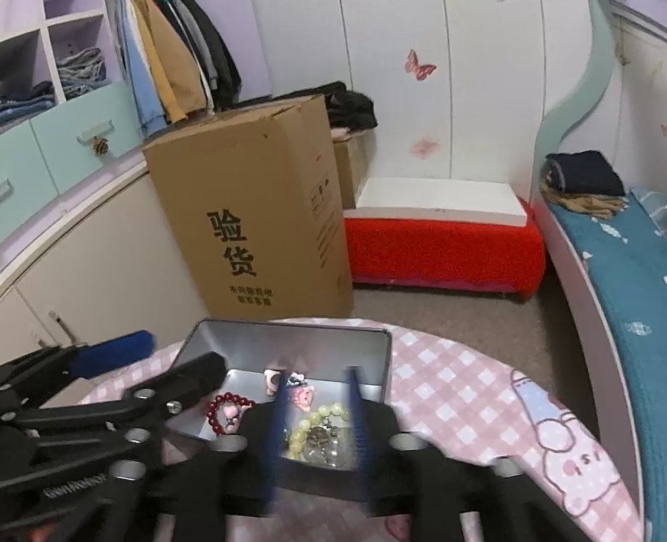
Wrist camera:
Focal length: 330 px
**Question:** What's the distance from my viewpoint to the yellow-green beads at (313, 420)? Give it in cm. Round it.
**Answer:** Roughly 22 cm from the viewpoint.

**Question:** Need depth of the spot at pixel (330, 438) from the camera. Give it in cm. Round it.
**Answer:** Depth: 21 cm.

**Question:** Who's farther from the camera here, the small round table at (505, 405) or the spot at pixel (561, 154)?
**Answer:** The farther one is the spot at pixel (561, 154).

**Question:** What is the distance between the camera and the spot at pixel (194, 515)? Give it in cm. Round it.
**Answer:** It's roughly 5 cm from the lens.

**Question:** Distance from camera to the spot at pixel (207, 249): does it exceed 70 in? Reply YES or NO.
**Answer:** NO.

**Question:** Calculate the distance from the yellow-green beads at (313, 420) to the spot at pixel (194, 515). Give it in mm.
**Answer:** 183 mm or so.

